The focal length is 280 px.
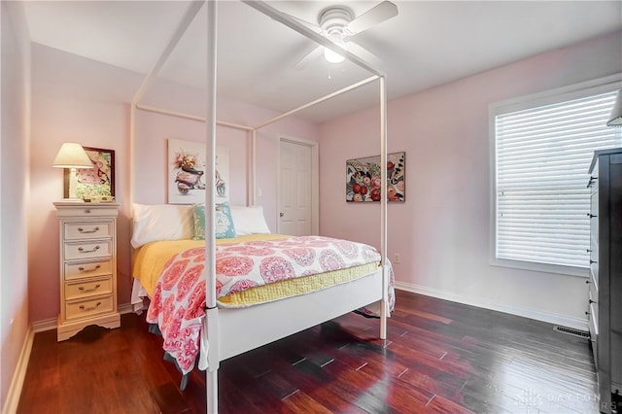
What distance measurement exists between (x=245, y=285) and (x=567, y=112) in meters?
3.04

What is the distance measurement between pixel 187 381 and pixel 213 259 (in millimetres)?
794

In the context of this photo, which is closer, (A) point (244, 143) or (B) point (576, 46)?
(B) point (576, 46)

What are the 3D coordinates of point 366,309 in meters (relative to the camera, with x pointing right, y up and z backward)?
(0.50, -0.92, -2.50)

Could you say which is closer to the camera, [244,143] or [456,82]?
[456,82]

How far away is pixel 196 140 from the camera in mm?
3281

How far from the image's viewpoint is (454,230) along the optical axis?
123 inches

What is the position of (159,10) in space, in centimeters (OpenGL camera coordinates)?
(-105, 137, -195)

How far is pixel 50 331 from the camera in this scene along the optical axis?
233 centimetres

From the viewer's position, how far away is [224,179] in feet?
11.4

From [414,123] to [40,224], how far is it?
3.92 m

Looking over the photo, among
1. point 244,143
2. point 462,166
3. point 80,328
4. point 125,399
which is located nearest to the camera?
point 125,399

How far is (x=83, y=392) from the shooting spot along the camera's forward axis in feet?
5.13

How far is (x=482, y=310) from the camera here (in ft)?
9.20

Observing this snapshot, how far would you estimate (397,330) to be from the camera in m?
2.36

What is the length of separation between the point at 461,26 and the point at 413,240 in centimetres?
224

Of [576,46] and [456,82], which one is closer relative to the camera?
[576,46]

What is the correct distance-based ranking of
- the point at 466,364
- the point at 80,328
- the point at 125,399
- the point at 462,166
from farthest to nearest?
the point at 462,166, the point at 80,328, the point at 466,364, the point at 125,399

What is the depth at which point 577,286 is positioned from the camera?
2.39m

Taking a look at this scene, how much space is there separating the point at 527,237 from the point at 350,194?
2.17 meters

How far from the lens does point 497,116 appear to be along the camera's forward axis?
9.25 feet

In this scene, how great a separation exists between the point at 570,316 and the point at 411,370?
5.64 feet

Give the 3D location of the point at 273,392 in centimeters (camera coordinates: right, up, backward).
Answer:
(-21, -104, -158)
